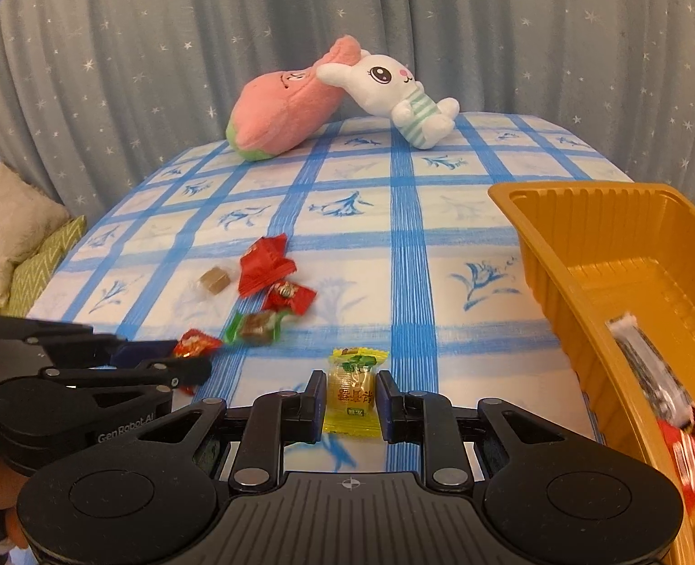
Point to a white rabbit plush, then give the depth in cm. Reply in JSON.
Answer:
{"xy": [397, 96], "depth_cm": 37.9}

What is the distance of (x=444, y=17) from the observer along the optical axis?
478 mm

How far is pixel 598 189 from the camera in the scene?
19.8 cm

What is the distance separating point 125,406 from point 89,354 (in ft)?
0.24

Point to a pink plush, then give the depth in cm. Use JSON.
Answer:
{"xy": [283, 115], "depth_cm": 41.2}

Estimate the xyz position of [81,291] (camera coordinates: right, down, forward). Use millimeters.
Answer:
(-303, 6, 302)

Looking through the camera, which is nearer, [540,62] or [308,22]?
[540,62]

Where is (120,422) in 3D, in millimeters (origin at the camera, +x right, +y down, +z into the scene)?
(-87, 52, 101)

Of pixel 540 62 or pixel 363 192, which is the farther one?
pixel 540 62

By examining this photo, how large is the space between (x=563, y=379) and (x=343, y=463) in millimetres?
131

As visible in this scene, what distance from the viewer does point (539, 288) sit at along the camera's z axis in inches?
7.57

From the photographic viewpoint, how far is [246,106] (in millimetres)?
416

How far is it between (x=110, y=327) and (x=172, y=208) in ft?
0.70

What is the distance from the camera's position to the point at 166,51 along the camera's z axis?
54.5cm

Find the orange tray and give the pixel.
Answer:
(546, 273)

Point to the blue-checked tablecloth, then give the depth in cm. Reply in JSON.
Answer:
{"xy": [406, 237], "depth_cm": 28.1}

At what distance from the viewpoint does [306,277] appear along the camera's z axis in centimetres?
26.0

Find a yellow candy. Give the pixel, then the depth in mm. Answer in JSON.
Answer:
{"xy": [351, 391], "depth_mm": 128}

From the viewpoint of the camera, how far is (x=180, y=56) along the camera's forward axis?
55.5 centimetres

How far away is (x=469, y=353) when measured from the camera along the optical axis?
18.8cm

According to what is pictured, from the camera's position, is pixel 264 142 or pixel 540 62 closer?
pixel 264 142

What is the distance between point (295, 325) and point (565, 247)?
205 mm
